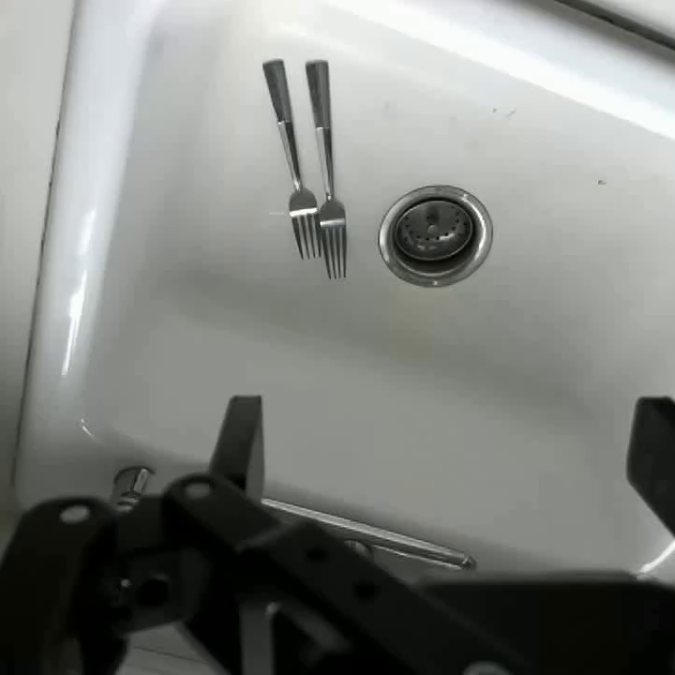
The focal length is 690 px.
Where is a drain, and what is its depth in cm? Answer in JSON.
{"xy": [437, 235], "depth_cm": 70.1}
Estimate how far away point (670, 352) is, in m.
0.73
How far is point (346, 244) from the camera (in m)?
0.70
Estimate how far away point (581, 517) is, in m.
0.73
